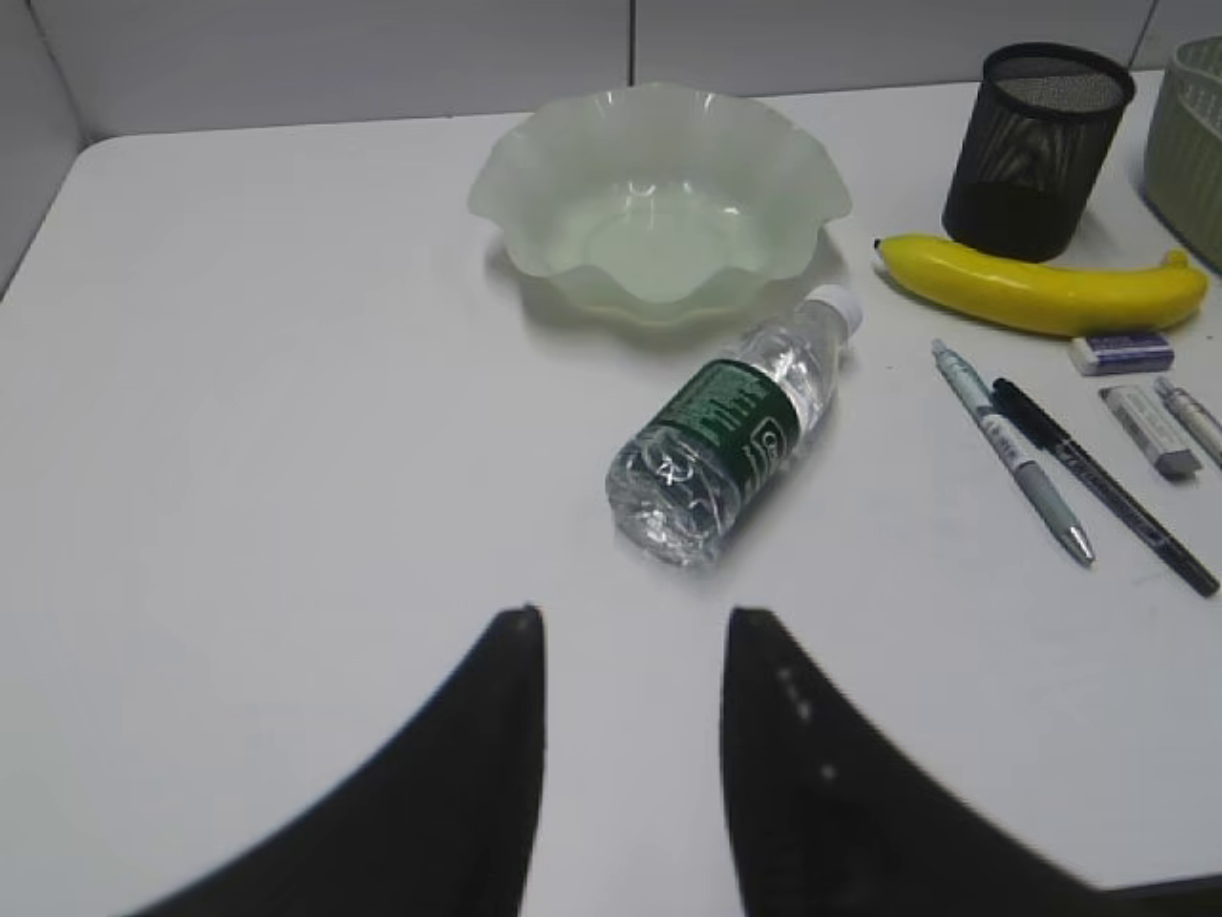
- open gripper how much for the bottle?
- 2.5 inches
